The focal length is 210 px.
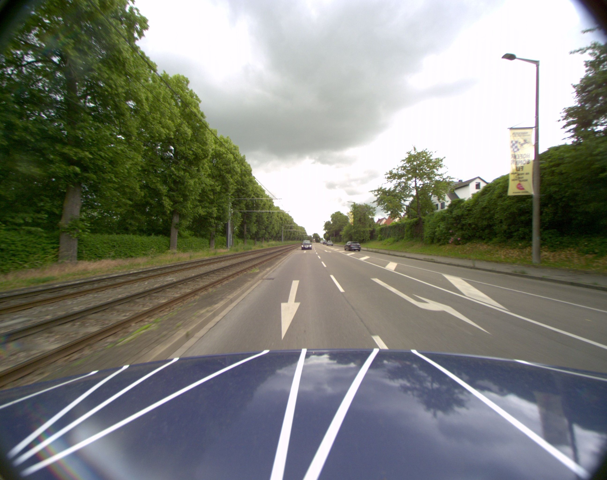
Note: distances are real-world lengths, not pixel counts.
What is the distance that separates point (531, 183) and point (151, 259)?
962 inches

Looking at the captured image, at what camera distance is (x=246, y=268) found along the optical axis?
14.5m

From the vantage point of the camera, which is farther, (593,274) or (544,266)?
(544,266)

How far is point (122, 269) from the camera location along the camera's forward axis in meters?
11.6

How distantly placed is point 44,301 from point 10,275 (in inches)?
171

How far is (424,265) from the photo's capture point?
13925mm

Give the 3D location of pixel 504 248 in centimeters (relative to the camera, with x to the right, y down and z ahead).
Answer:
(1391, 43, 1481)

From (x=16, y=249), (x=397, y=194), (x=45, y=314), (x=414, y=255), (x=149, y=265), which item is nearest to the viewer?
(x=45, y=314)

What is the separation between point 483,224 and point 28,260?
26406 mm

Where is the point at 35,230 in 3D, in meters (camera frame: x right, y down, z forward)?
(-12.30, -0.53, 9.75)

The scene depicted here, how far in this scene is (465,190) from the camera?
39878 millimetres

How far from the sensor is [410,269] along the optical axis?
11517 millimetres

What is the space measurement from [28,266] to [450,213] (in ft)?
91.0

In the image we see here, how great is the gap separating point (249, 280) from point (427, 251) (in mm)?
20115

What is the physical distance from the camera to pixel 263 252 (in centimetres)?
3224

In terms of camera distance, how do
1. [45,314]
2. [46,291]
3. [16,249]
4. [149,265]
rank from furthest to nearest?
[149,265] > [16,249] > [46,291] > [45,314]

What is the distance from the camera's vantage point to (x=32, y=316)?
5310 millimetres

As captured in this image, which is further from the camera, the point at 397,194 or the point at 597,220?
the point at 397,194

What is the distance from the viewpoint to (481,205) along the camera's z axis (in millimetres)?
15899

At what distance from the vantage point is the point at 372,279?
29.0 feet

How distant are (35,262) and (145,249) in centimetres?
654

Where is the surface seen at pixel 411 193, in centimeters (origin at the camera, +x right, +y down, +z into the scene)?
(1235, -565, 2464)

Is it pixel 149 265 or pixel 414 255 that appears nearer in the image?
pixel 149 265
